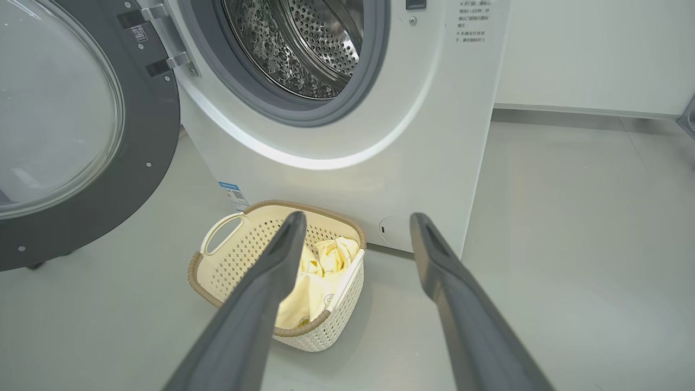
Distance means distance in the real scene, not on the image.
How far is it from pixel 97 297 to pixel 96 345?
13.0 cm

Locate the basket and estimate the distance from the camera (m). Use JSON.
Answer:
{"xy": [233, 261], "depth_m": 0.517}

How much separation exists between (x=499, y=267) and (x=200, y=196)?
2.668 feet

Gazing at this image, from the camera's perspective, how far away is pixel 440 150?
0.354 metres

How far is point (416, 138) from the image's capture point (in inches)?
13.94

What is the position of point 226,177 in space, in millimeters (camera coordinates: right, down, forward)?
(-265, -37, 593)

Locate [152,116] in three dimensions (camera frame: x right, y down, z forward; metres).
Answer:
(-0.296, -0.119, 0.406)

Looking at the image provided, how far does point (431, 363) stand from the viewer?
16.06 inches

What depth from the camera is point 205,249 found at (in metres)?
0.465

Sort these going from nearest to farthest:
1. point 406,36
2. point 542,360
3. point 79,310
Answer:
point 406,36
point 542,360
point 79,310

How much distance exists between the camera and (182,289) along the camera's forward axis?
0.577 m

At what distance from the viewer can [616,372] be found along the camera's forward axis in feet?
1.187

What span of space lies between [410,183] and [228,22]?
0.391 metres

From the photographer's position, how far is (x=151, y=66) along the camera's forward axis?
0.387m

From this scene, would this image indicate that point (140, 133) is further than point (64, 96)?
Yes

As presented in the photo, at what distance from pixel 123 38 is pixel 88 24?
40 millimetres

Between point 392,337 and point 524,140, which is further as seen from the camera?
point 524,140

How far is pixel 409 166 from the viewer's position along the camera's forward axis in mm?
390

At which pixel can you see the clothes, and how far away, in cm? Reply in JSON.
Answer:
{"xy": [334, 254], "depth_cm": 48.5}
